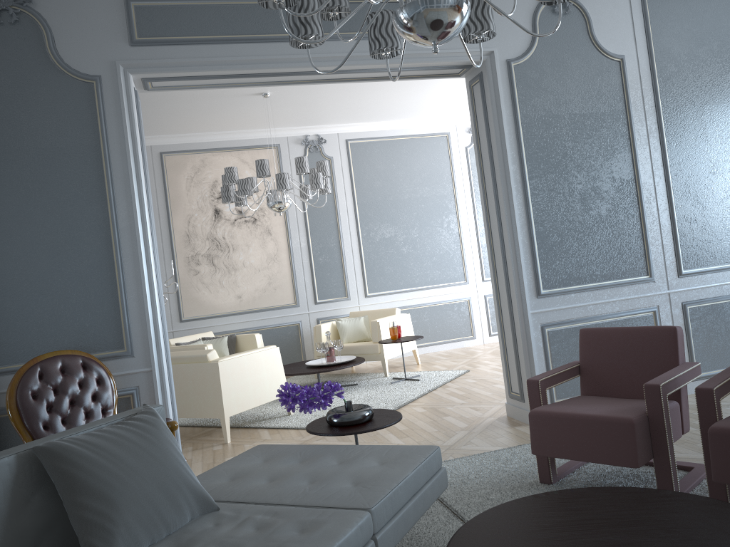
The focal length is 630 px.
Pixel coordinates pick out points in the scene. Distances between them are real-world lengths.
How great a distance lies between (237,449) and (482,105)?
104 inches

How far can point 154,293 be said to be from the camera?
325cm

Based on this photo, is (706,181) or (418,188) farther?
(418,188)

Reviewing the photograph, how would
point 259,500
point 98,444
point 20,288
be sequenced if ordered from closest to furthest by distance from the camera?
1. point 98,444
2. point 259,500
3. point 20,288

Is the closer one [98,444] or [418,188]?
[98,444]

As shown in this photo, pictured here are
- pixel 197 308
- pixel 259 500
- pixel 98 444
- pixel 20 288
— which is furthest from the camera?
pixel 197 308

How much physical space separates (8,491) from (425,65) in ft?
10.00

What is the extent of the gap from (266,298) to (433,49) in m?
5.39

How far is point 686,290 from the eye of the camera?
13.2 ft

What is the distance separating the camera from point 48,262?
3.13m

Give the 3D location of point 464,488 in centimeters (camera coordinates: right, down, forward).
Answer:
(44, 100, 280)

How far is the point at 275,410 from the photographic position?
5.08 meters

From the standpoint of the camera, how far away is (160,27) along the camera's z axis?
130 inches

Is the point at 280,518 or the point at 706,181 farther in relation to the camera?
the point at 706,181

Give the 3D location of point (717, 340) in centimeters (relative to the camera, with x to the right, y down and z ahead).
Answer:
(227, 50, 406)

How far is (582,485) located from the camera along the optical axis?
2.66 meters

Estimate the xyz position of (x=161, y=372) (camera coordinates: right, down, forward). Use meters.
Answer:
(-1.04, 0.56, 3.24)

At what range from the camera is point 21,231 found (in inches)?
122

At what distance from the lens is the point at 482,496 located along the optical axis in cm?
267

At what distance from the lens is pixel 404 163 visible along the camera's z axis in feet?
24.5

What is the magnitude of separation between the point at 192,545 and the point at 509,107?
3020 millimetres

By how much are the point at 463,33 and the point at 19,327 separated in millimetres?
2474

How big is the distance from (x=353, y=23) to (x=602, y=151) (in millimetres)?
1709
